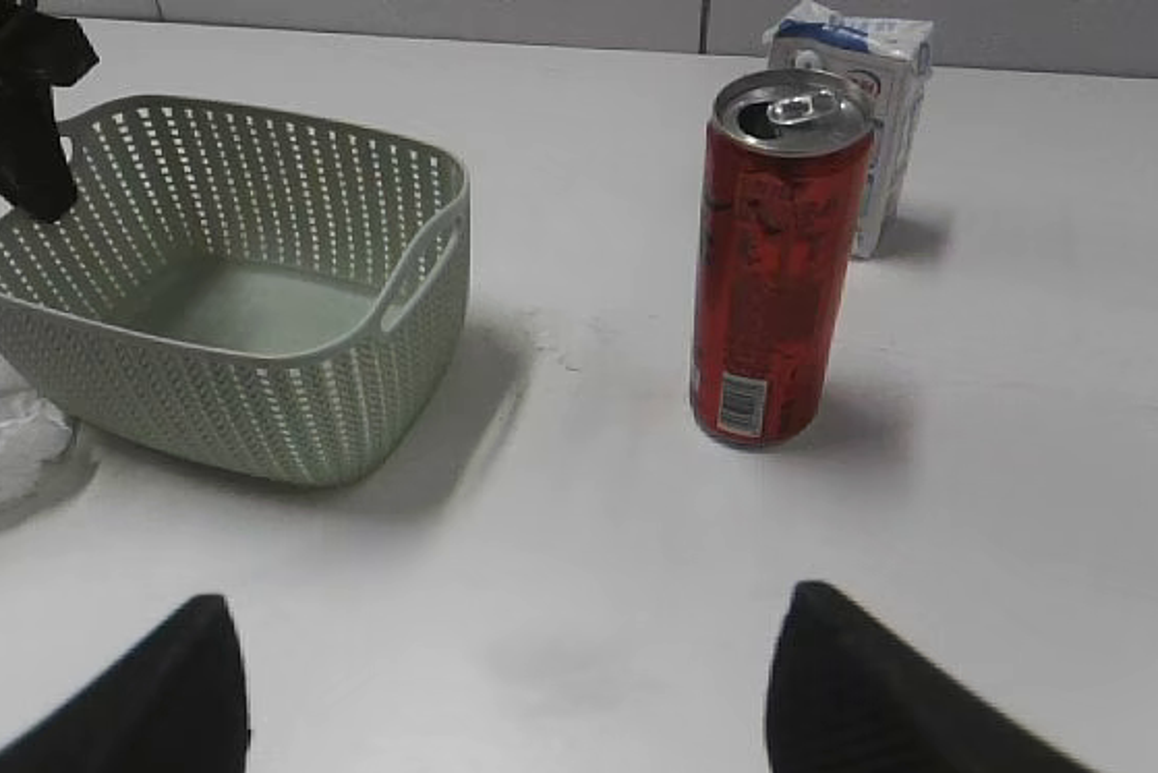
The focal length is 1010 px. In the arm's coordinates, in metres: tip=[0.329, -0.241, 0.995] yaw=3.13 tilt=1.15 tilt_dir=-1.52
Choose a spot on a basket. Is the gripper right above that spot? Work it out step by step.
Basket: at (237, 291)
Going straight down, the gripper lands: below the picture
Gap right in the picture ≈ -0.164 m
Gap up in the picture ≈ 0.351 m
Picture right, in the arm's axes = (cos(yaw), sin(yaw)) = (cos(3.13), sin(3.13)) = (-1.000, 0.012)
Picture up, in the arm's axes = (-sin(yaw), cos(yaw)) = (-0.012, -1.000)
Move = gap right × picture right + gap up × picture up = -0.164 × (-1.000, 0.012) + 0.351 × (-0.012, -1.000) = (0.160, -0.353) m
Goal = tip + move = (0.329, -0.241) + (0.160, -0.353) = (0.489, -0.594) m
Distance to move = √(0.160² + (-0.353)²) = 0.388 m
Lined up (within 0.02 m)? 0.388 ≥ 0.02, so no
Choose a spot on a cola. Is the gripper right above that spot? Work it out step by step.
Cola: at (777, 262)
Going straight down, the gripper lands: below the picture
Gap right in the picture ≈ 0.080 m
Gap up in the picture ≈ 0.223 m
Picture right, in the arm's axes = (cos(yaw), sin(yaw)) = (cos(3.13), sin(3.13)) = (-1.000, 0.012)
Picture up, in the arm's axes = (-sin(yaw), cos(yaw)) = (-0.012, -1.000)
Move = gap right × picture right + gap up × picture up = 0.080 × (-1.000, 0.012) + 0.223 × (-0.012, -1.000) = (-0.083, -0.222) m
Goal = tip + move = (0.329, -0.241) + (-0.083, -0.222) = (0.246, -0.463) m
Distance to move = √((-0.083)² + (-0.222)²) = 0.237 m
Lined up (within 0.02 m)? 0.237 ≥ 0.02, so no
